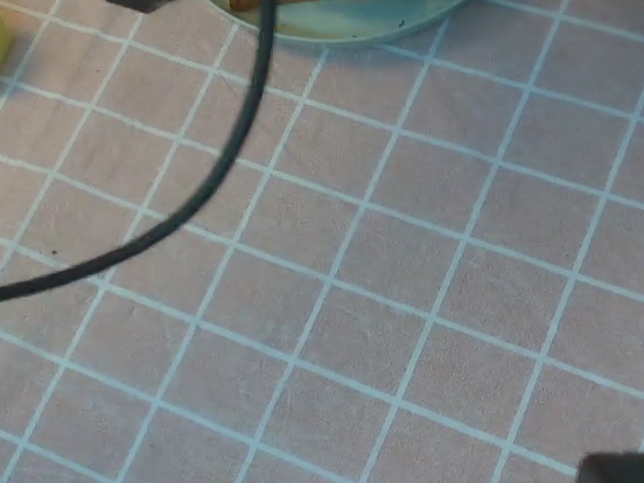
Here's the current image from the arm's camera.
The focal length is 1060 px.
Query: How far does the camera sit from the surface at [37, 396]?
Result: 46.4 cm from the camera.
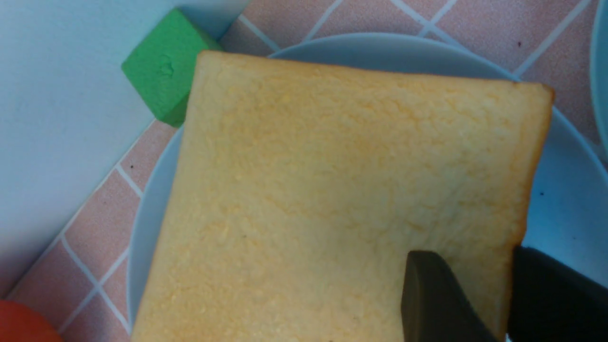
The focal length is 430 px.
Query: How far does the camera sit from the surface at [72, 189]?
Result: 22.0 cm from the camera.
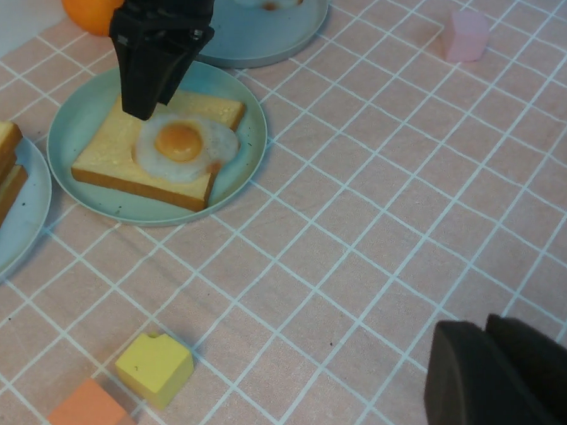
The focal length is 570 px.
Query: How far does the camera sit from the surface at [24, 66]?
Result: 56.0 cm from the camera.
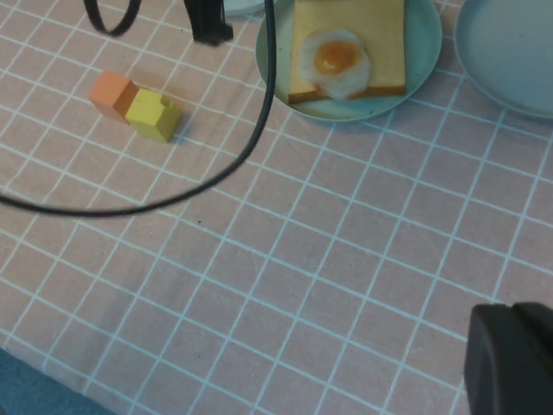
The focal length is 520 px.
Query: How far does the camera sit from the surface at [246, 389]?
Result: 43.7 cm from the camera.
